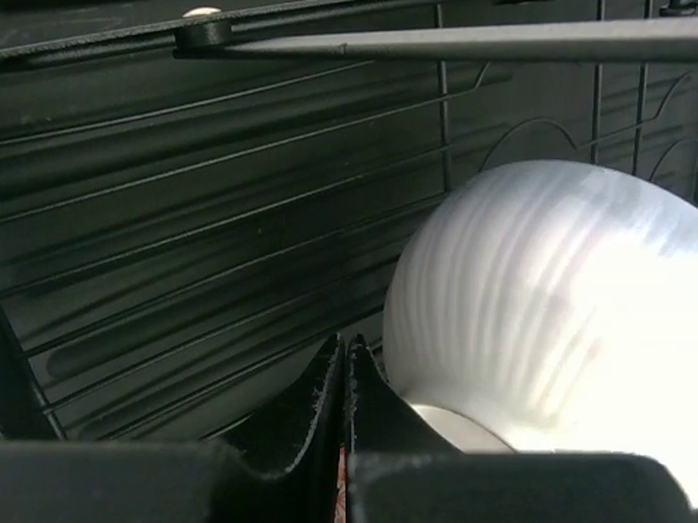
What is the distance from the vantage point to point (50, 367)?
17.2 cm

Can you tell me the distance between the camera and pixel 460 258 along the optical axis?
0.14 m

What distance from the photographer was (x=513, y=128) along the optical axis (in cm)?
25.2

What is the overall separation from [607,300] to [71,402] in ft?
0.53

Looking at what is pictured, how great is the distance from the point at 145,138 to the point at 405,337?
0.319ft

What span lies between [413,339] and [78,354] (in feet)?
0.35

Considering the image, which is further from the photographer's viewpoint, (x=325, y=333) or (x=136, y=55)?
(x=325, y=333)

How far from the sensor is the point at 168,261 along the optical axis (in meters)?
0.18

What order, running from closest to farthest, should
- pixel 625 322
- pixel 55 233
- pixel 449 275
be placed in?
pixel 625 322
pixel 449 275
pixel 55 233

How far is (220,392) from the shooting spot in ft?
0.69

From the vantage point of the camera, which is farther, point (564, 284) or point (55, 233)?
point (55, 233)

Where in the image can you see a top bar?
(475, 41)

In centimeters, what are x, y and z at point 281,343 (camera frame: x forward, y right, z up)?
(22.1, -2.7, -3.3)

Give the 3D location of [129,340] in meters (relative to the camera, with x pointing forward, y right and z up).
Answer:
(0.185, -0.073, -0.026)

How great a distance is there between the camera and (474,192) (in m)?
0.15

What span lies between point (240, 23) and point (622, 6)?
0.20m

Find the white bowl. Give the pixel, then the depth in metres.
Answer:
(588, 317), 0.119 metres

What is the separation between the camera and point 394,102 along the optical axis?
214mm

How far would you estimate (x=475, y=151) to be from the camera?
0.811ft
